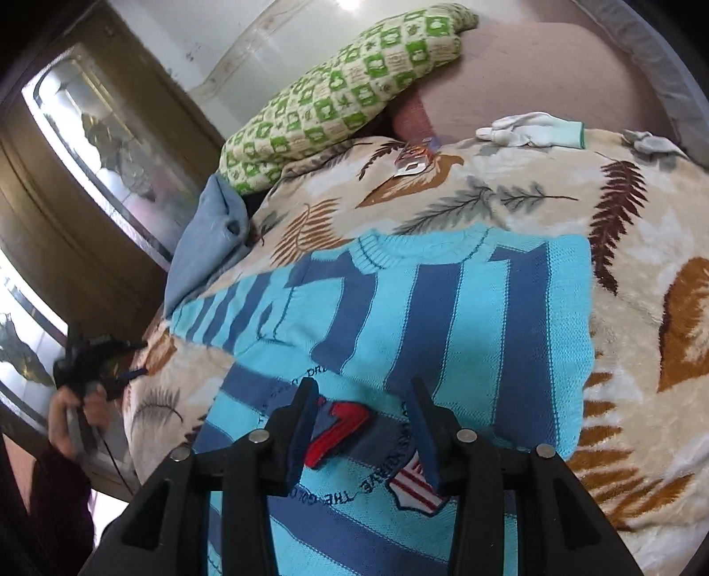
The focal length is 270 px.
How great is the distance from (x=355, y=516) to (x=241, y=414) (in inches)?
5.60

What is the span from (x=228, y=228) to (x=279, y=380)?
1.147 ft

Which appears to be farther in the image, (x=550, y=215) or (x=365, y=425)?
(x=550, y=215)

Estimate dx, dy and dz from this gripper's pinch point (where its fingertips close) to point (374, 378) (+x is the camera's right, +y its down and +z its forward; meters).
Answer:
(0.009, 0.009, 0.053)

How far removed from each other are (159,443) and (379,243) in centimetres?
39.0

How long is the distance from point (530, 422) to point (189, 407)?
347 mm

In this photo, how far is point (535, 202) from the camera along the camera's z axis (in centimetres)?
21.7

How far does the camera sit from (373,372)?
18.4 cm

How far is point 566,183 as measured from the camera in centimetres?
20.8

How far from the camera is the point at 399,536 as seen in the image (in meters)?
0.110

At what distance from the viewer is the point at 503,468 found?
0.206ft

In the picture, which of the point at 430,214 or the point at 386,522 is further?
the point at 430,214

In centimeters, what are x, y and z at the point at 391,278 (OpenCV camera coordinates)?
(2.6, -2.7, 21.9)

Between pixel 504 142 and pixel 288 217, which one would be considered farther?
pixel 288 217

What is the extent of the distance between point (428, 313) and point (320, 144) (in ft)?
1.439

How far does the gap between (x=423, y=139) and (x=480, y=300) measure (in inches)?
14.44

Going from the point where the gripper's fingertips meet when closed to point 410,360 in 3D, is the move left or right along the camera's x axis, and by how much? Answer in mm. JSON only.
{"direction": "right", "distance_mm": 32}

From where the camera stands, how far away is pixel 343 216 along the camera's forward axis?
0.371 m

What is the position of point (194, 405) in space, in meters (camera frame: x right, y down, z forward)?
(-0.201, 0.113, 0.274)

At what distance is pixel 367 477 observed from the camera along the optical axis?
140mm

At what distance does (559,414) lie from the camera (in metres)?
0.103

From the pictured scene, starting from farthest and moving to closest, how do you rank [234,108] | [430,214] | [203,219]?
[234,108], [203,219], [430,214]

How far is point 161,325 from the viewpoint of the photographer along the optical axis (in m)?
0.491

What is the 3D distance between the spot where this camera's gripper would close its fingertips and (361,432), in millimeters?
52

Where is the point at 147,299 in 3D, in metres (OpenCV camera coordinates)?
(-0.816, -0.050, 0.816)

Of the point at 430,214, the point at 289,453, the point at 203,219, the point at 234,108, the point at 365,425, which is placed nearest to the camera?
the point at 289,453

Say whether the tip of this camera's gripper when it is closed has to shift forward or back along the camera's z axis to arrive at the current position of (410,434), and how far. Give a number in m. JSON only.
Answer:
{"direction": "forward", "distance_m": 0.020}
